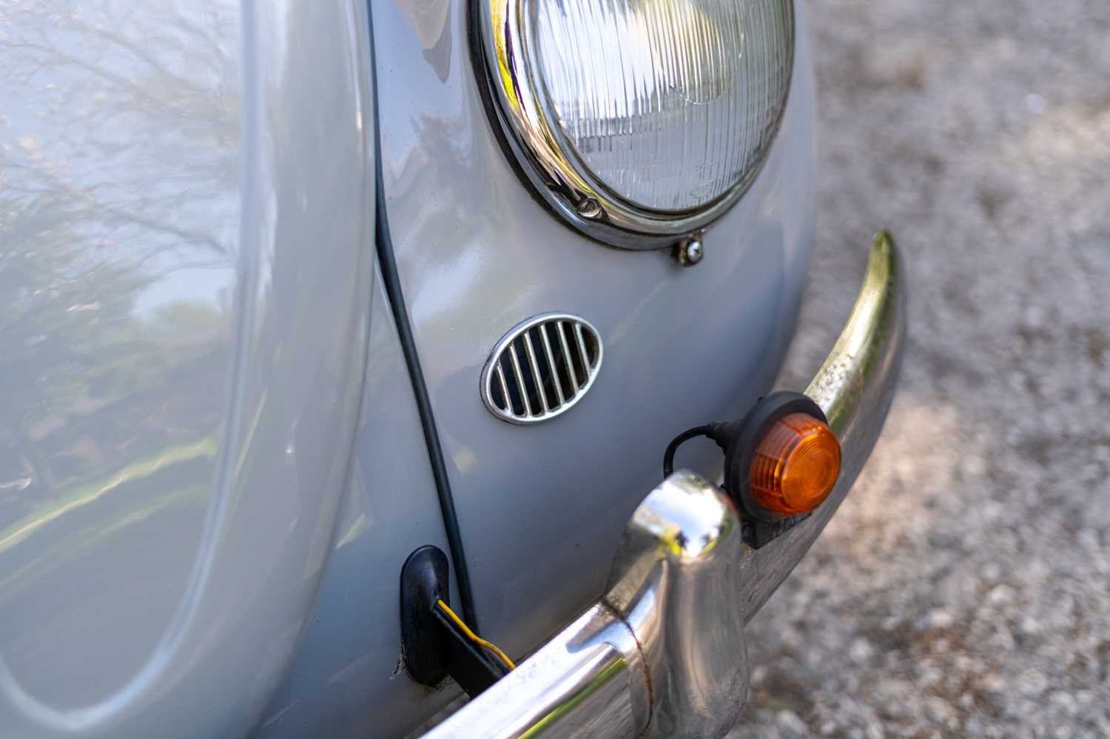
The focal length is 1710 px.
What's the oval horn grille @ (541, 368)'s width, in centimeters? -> 8.8cm
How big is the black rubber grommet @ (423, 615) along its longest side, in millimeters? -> 89mm
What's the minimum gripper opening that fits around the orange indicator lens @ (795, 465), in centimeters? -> 6.4cm
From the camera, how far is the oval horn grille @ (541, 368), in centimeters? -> 113.3cm
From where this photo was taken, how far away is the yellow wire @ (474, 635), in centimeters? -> 108.5cm
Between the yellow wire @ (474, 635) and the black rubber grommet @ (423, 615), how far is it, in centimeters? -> 3.8cm
